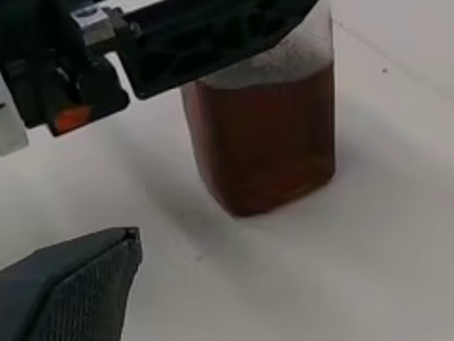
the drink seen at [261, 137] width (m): 0.06
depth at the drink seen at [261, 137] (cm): 30
